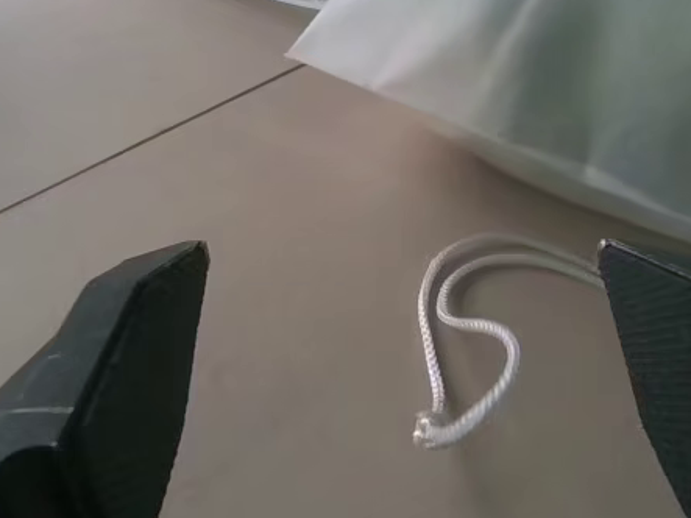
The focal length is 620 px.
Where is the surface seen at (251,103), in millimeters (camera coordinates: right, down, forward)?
(-38, -64, 252)

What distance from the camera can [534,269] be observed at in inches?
7.87

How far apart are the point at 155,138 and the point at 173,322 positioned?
16.9 centimetres

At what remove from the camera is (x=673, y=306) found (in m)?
0.08

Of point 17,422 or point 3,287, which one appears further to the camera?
point 3,287

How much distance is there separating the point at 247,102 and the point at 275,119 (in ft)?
0.05

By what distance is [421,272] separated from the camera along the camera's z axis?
198mm

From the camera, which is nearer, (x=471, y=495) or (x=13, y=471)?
(x=13, y=471)

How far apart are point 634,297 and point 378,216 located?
0.13 metres

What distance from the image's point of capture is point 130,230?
0.680 feet

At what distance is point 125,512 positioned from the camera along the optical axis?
0.07 m

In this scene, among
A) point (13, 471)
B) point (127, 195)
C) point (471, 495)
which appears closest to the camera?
point (13, 471)

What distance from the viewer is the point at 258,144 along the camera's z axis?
237 millimetres

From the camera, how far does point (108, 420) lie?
64mm

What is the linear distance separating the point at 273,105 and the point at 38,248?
0.11 metres

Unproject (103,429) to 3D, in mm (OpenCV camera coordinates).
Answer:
(-24, 17, 63)

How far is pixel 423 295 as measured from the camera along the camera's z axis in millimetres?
196

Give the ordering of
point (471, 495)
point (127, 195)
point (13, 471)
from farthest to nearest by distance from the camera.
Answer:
point (127, 195) → point (471, 495) → point (13, 471)

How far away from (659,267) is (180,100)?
209mm

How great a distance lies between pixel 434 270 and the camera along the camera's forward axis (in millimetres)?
190

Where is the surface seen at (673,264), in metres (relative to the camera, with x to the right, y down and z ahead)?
(0.044, 0.001, 0.082)
